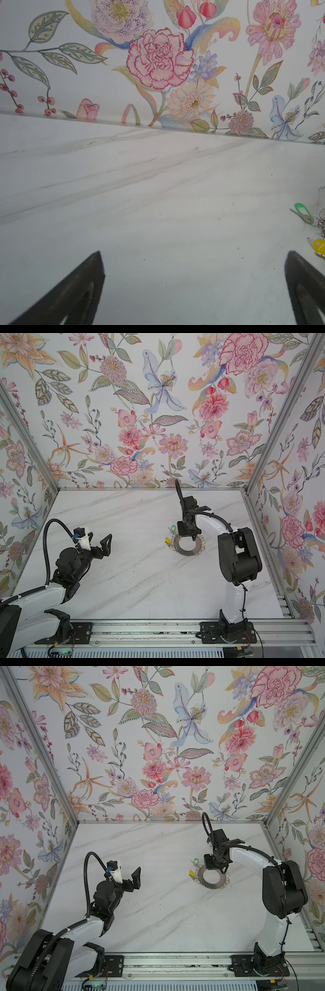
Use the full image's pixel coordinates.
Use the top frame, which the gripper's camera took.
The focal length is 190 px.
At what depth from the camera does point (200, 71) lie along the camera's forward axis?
0.475 meters

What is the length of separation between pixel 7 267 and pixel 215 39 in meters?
0.527

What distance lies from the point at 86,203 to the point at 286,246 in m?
0.324

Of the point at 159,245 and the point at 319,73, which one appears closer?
the point at 159,245

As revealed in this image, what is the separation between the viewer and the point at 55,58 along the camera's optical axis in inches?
17.31

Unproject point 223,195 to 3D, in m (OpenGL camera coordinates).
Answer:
(0.122, -0.061, -0.352)

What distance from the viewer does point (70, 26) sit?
1.340 feet

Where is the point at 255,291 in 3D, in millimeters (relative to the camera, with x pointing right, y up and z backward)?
(122, -157, -228)

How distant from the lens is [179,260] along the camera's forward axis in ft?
0.824

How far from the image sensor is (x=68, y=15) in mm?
397

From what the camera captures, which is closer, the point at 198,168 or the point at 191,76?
the point at 198,168

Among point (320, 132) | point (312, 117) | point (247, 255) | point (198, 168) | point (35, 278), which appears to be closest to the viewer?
point (35, 278)

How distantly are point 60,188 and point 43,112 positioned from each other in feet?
0.888

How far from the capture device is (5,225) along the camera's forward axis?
0.268 metres

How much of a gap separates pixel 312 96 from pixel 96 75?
0.665 m

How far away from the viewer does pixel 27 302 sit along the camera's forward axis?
8.24 inches

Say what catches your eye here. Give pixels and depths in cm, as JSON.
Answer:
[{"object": "green tag", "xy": [304, 211], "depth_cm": 34.7}]

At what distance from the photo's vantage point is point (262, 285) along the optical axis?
0.763 feet
